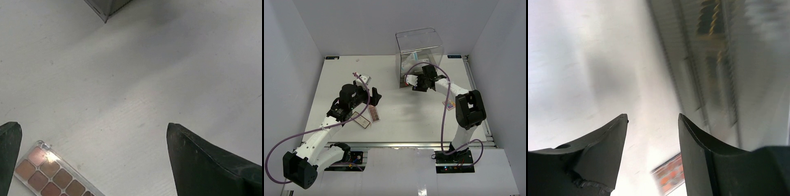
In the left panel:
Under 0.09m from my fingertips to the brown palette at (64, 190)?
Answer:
no
